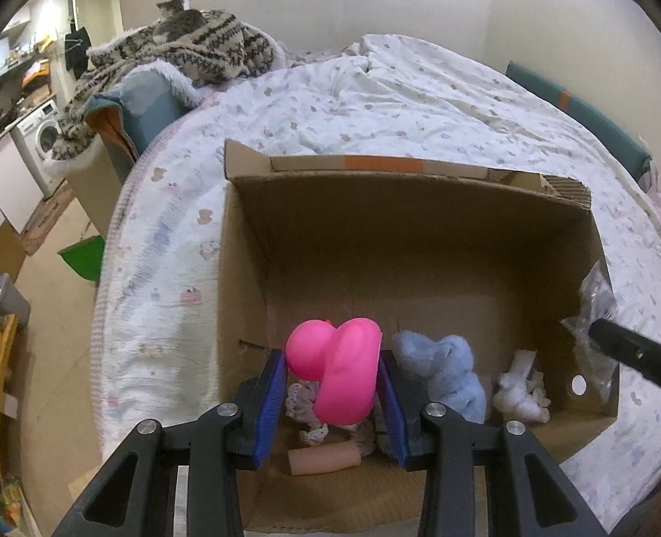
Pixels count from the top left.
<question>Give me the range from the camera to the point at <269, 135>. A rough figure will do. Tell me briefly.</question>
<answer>The depth is 48 centimetres.</answer>
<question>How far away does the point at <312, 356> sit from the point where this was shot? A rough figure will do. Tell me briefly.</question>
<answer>I'd say 11 centimetres.</answer>
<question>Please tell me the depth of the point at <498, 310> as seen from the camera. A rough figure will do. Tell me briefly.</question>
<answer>About 23 centimetres from the camera.</answer>
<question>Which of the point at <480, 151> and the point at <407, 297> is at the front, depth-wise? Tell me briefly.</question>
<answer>I'd say the point at <407, 297>.</answer>
